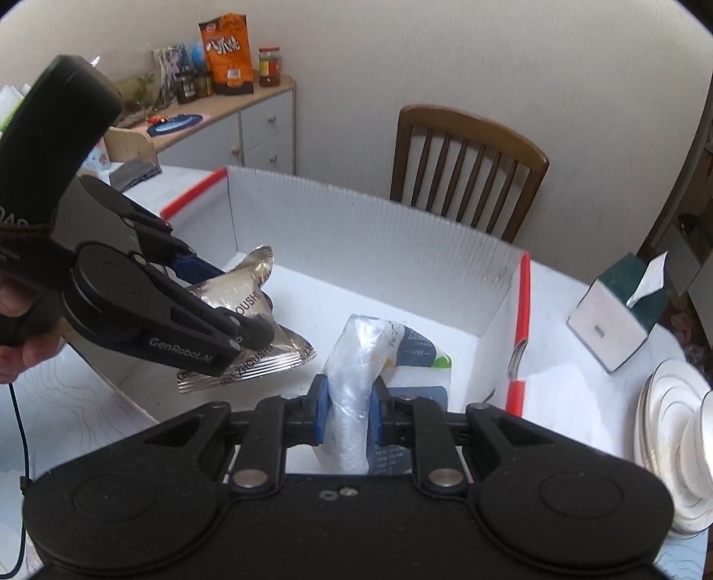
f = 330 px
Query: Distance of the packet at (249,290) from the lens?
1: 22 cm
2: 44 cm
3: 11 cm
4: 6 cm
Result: 1
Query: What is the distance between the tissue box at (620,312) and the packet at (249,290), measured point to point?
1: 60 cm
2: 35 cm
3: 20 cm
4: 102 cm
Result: 2
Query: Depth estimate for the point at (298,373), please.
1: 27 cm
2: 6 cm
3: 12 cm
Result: 1
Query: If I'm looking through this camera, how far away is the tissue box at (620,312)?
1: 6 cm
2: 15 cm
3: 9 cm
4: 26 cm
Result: 4
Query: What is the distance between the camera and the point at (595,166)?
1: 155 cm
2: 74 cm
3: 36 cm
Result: 2
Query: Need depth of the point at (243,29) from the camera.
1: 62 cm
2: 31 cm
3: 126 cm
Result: 1
